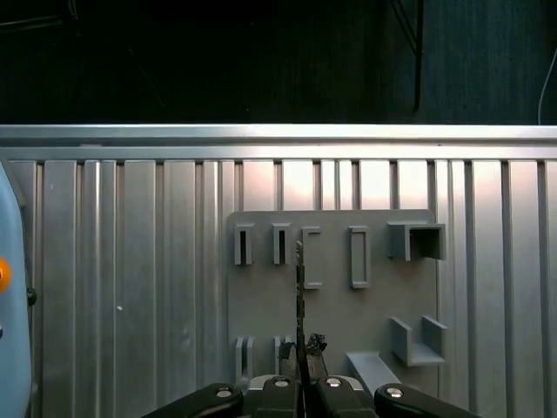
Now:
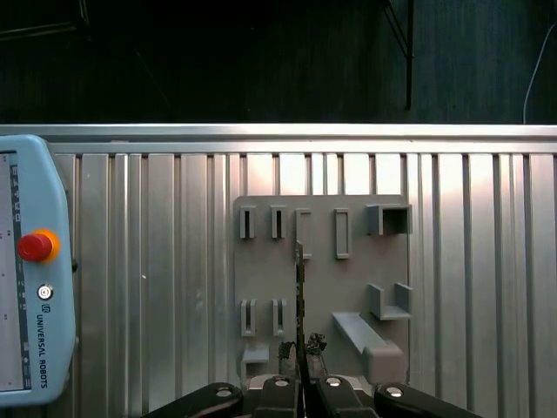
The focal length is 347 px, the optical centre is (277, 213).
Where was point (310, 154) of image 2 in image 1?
[319, 161]
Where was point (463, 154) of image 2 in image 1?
[502, 161]
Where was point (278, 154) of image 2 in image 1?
[280, 161]
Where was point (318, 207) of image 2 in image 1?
[329, 226]
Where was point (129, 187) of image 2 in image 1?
[101, 201]
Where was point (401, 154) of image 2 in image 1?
[428, 161]
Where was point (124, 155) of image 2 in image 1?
[95, 162]
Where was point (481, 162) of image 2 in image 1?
[523, 170]
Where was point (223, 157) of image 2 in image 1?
[214, 164]
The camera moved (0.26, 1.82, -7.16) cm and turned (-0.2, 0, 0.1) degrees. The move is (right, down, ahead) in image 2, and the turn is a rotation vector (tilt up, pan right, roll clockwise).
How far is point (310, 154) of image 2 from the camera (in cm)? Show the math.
In image 1: (319, 161)
Lens distortion: small
Without the rotation = (319, 161) rotated by (0.2, 0, -0.1) degrees = (319, 160)
Disparity in x = 319 − 310 = 9 px, too small to triangulate
Depth by eye ≈ 42.5 cm
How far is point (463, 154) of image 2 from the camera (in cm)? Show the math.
In image 1: (502, 161)
Lens distortion: small
Without the rotation = (502, 161) rotated by (0.2, 0, -0.1) degrees = (502, 159)
Disparity in x = 502 − 463 = 39 px
Pixels from centre = 502 − 277 = 225 px
Depth = (focal length × move right − pixels from centre × move ahead) / disparity = (347 × 0.26 − 225 × (-7.16)) / 39 = (90.22 − (-1611)) / 39 = 1701.22 / 39 = 43.6 cm
